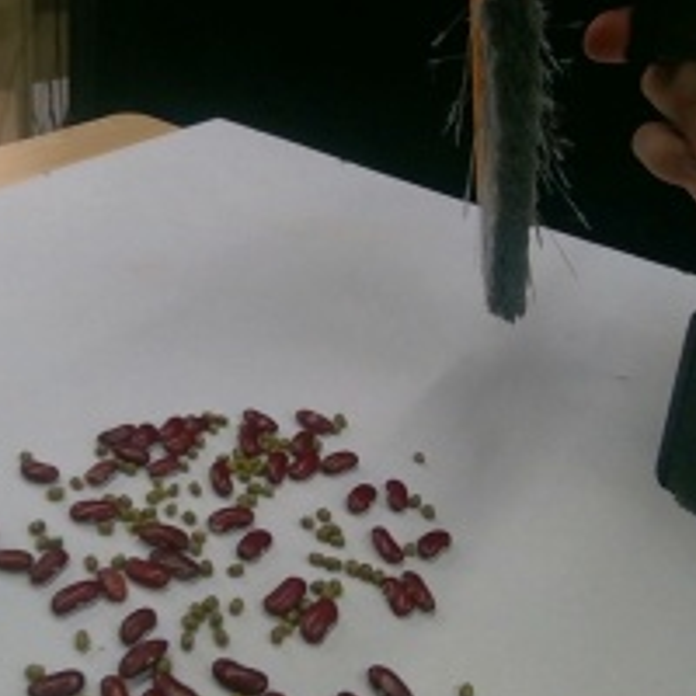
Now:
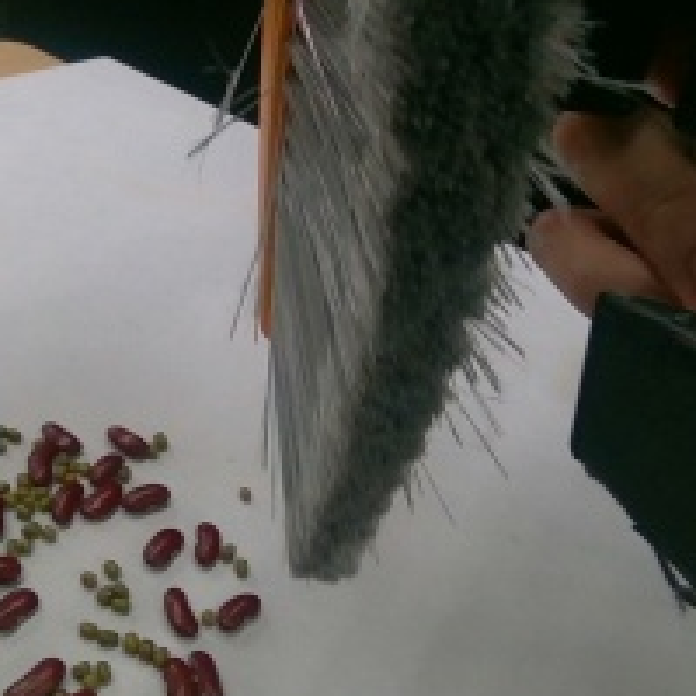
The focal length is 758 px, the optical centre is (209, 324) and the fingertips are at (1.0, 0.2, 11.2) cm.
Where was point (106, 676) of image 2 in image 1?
[338, 590]
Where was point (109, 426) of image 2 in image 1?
[297, 409]
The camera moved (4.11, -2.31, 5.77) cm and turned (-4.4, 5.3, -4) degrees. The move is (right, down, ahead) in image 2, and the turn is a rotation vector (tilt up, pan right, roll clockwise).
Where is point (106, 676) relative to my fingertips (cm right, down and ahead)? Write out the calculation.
Same point in image 1: (338, 590)
Lens distortion: small
Corrected for the turn = (338, 590) rotated by (4.4, -5.3, 4) degrees = (248, 529)
Shift in y = 529 − 676 = -147 px
Pixels from centre = 529 − 324 = 205 px
Depth = (focal length × move down − pixels from centre × move ahead) / shift = (758 × (-2.31) − 205 × 5.77) / (-147) = (-1750.98 − 1182.85) / (-147) = -2933.83 / (-147) = 20.0 cm
Right of the camera = (x − centre x) × depth / focal length = (106 − 209) × 20.0 / 758 = -2.7 cm
Down from the camera = (y − centre y) × depth / focal length = (676 − 324) × 20.0 / 758 = 9.3 cm
Offset = (right, down, depth) − fingertips = (-2.7, 9.3, 20.0) − (1.0, 0.2, 11.2) = (-3.7, 9.1, 8.8) cm
Would the fingertips close on that exact spot? no
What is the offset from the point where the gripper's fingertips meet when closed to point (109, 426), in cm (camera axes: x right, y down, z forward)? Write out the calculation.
Same point in image 1: (297, 409)
Lens distortion: small
Corrected for the turn = (297, 409) rotated by (4.4, -5.3, 4) degrees = (222, 354)
Shift in x = 222 − 109 = 113 px
Pixels from centre = 222 − 209 = 13 px
Depth = (focal length × move right − pixels from centre × move ahead) / shift = (758 × 4.11 − 13 × 5.77) / 113 = (3115.38 − 75.01) / 113 = 3040.37 / 113 = 26.9 cm
Right of the camera = (x − centre x) × depth / focal length = (109 − 209) × 26.9 / 758 = -3.5 cm
Down from the camera = (y − centre y) × depth / focal length = (426 − 324) × 26.9 / 758 = 3.6 cm
Offset = (right, down, depth) − fingertips = (-3.5, 3.6, 26.9) − (1.0, 0.2, 11.2) = (-4.5, 3.4, 15.7) cm
Would the fingertips close on that exact spot? no
